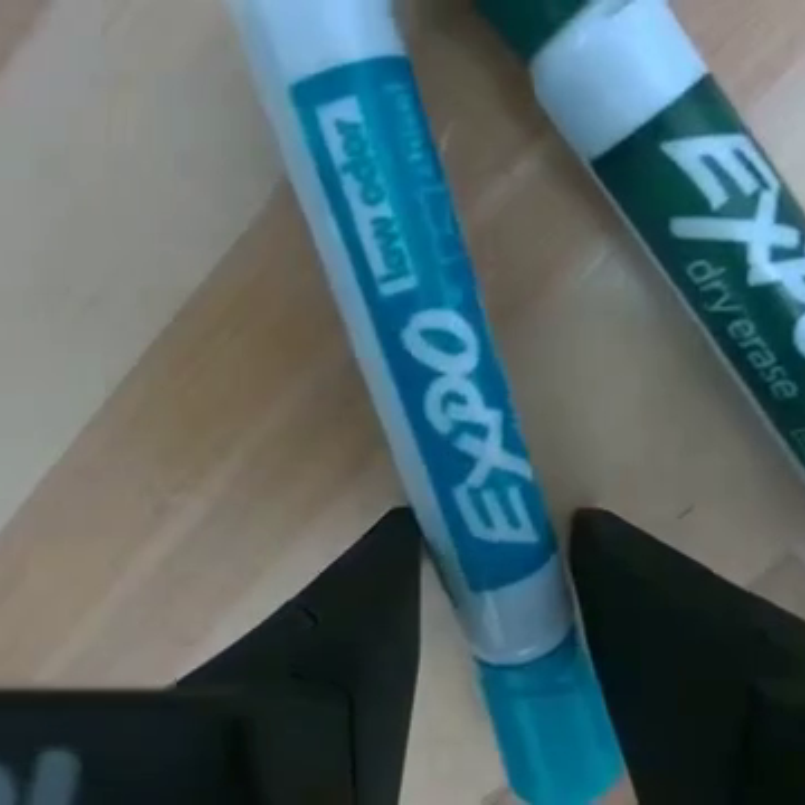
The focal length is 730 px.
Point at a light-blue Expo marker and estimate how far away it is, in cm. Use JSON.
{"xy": [414, 336], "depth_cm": 8.2}
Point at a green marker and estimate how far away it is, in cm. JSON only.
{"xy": [785, 314], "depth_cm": 7.9}
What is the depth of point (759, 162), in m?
0.078
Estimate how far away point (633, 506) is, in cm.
10.0
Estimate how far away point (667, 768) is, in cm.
7.6
